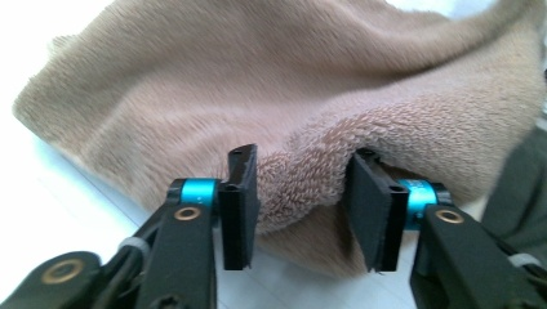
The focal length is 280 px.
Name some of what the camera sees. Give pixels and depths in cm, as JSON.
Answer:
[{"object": "towel", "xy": [303, 174], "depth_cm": 10.7}]

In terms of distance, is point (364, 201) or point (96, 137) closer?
point (364, 201)

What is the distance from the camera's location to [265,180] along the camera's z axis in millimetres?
121

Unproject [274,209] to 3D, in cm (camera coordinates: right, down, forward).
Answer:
(0.1, 2.3, 11.7)

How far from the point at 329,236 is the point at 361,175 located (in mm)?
48

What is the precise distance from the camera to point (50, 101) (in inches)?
7.01

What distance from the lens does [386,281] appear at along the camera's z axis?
150 mm

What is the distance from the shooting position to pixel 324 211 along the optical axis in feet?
0.408

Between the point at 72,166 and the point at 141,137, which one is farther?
the point at 72,166

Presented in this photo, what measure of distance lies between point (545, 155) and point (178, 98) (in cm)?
35.9

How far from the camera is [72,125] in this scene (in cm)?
17.9

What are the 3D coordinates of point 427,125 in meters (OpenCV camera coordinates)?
(0.054, -0.010, 0.097)

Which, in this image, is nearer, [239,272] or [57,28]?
[239,272]

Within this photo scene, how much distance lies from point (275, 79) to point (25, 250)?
180mm

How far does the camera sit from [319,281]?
0.149 meters

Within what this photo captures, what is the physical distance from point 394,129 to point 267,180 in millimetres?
54

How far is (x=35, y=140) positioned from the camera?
200mm

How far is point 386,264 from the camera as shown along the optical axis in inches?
3.03
